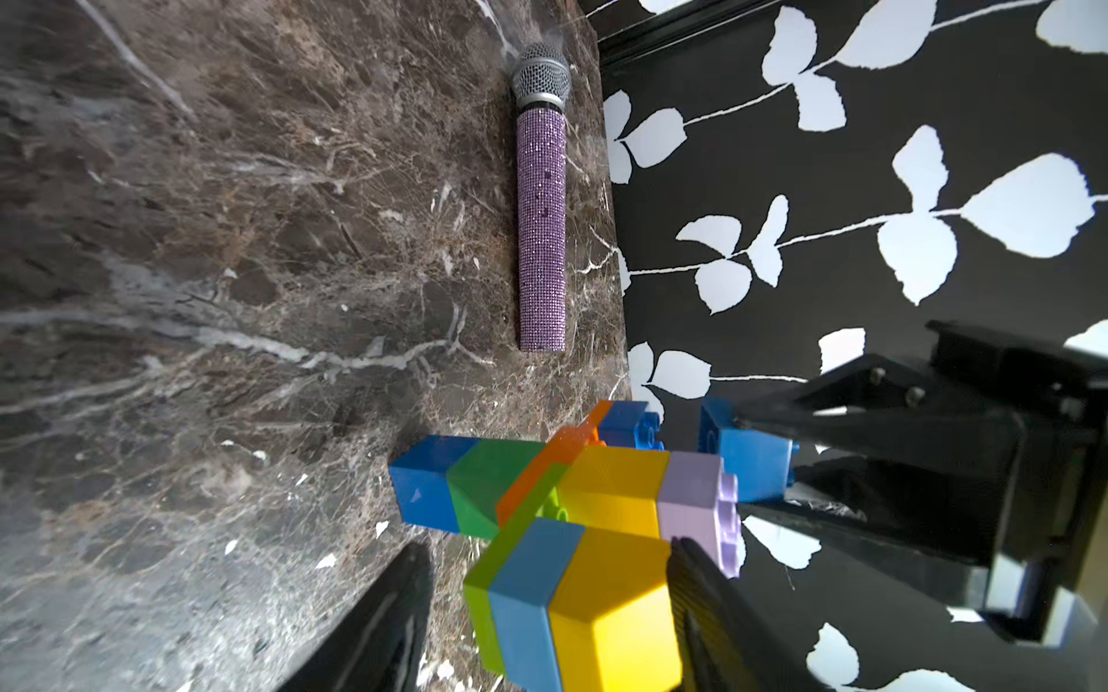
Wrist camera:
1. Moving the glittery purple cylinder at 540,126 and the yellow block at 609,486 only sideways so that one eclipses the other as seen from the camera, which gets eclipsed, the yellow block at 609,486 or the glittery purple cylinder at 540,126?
The glittery purple cylinder.
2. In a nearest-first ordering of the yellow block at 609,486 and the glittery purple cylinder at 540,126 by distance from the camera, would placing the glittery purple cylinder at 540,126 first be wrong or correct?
Wrong.
